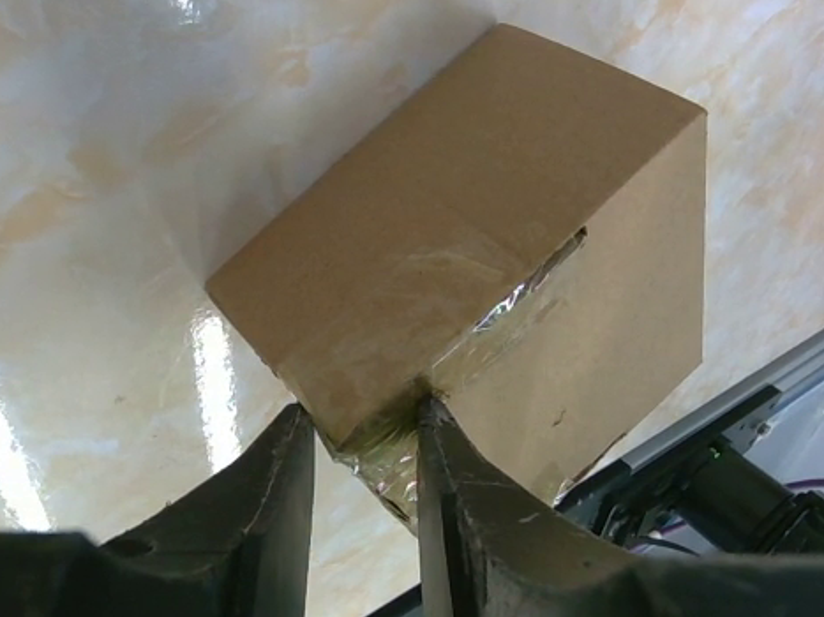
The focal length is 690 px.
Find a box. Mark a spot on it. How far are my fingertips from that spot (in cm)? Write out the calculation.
Where the fingertips would meet: pixel (361, 417), depth ≈ 14.9 cm
Box: pixel (533, 150), depth ≈ 14.8 cm
Ahead = object depth − fingertip depth = 14.8 − 14.9 = -0.1 cm
Right of the fingertips ≈ 3.7 cm
Down from the fingertips ≈ -5.7 cm
Distance = √(ahead² + right² + down²) = √((-0.1)² + 3.7² + (-5.7)²) = 6.8 cm
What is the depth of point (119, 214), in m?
0.14
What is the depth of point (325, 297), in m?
0.15
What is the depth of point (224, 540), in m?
0.08
